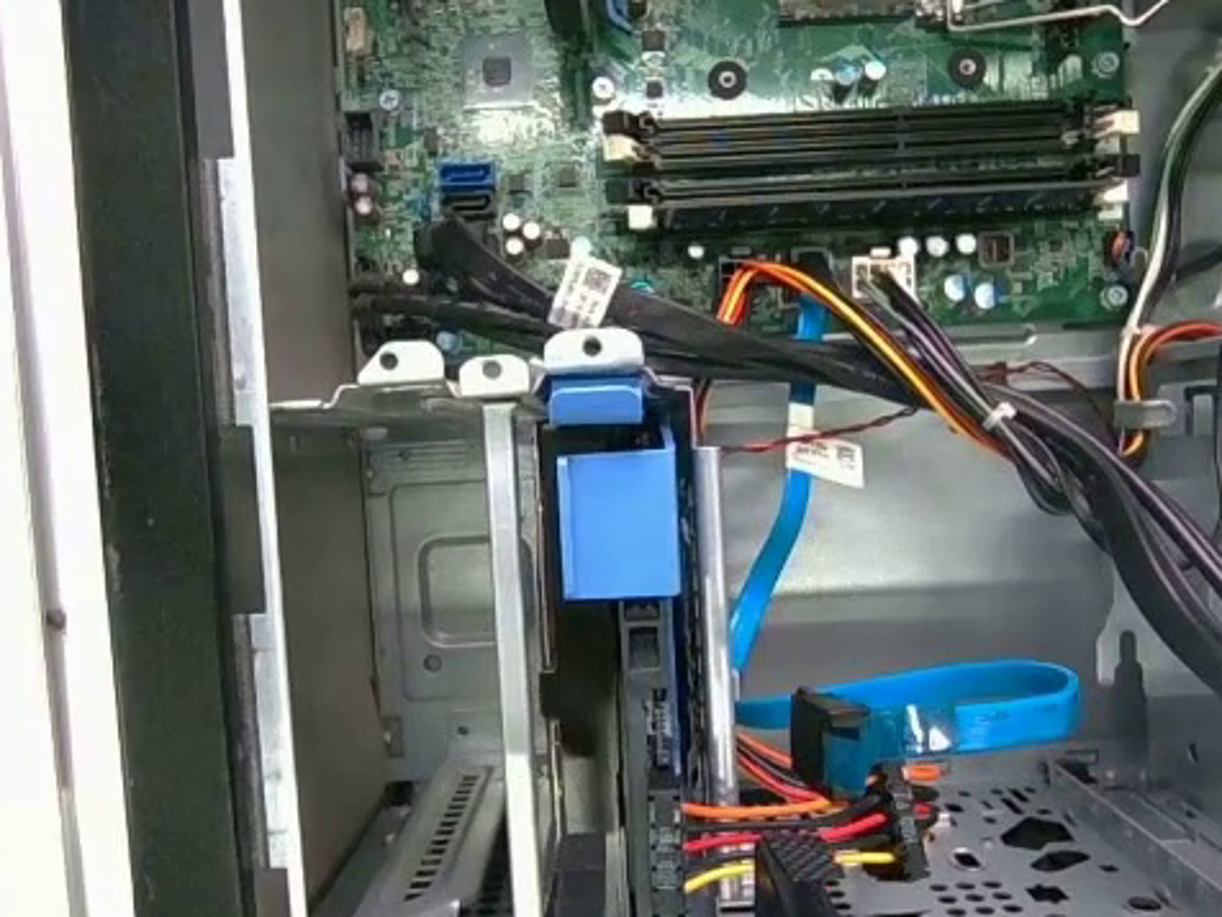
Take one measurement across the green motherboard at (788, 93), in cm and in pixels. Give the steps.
Real size ≈ 24.3 cm
Edges: (345, 93), (1123, 93)
Size in pixels = 1123 − 345 = 778 px
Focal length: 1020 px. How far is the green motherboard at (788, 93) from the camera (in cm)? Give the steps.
Depth = focal length × real size ÷ size in pixels = 1020 × 24.3 ÷ 778 = 31.9 cm
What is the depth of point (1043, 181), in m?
0.31
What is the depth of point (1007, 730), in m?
0.20
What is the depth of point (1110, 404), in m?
0.33
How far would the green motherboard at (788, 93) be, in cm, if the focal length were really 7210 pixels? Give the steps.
Depth = focal length × real size ÷ size in pixels = 7210 × 24.3 ÷ 778 = 225.2 cm
